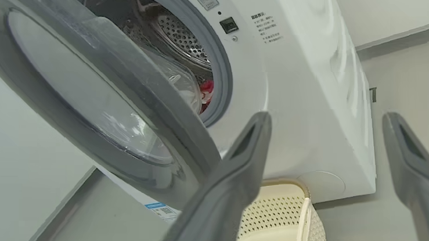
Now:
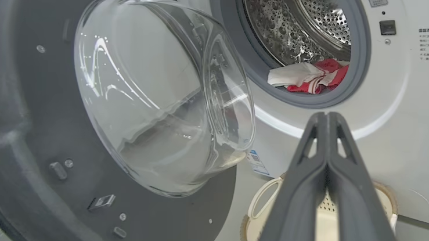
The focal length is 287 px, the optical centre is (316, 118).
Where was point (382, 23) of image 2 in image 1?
[222, 23]
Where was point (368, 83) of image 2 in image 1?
[238, 84]
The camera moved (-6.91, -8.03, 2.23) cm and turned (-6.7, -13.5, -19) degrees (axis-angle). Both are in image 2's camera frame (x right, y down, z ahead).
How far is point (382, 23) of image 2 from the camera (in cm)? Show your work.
Match in image 1: (222, 23)
Lens distortion: small
With the camera's turn undone = (222, 23) rotated by (6.7, 13.5, 19) degrees = (330, -27)
Shift in x = 330 − 382 = -52 px
Pixels from centre = 330 − 316 = 14 px
Depth = (focal length × move right − pixels from centre × move ahead) ÷ shift = (287 × (-6.91) − 14 × 2.23) ÷ (-52) = (-1983.17 − 31.22) ÷ (-52) = -2014.39 ÷ (-52) = 38.7 cm
